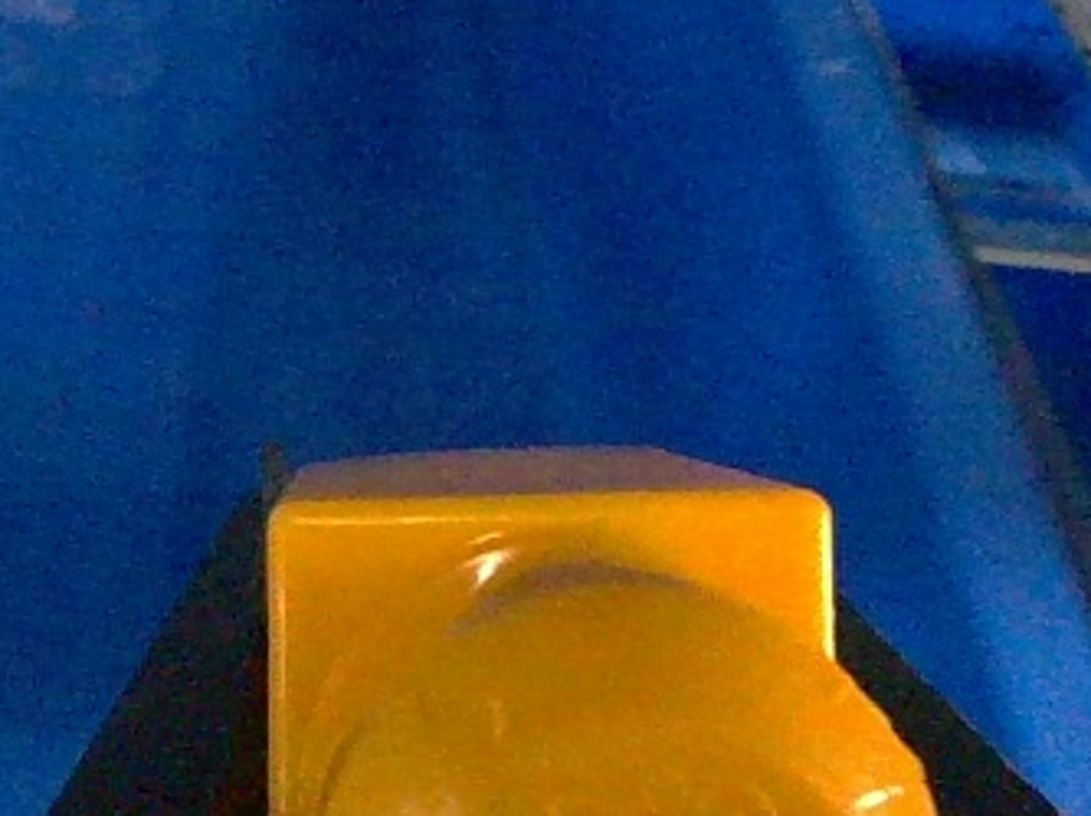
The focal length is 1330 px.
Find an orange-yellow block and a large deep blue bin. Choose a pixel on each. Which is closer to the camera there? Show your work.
Orange-yellow block: at (584, 748), depth ~ 6.0 cm
Large deep blue bin: at (113, 257), depth ~ 42.7 cm
Comparison: 6.0 < 42.7
Closer: orange-yellow block
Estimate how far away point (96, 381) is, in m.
0.40
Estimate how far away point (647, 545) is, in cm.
7.2
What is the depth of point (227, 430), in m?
0.40
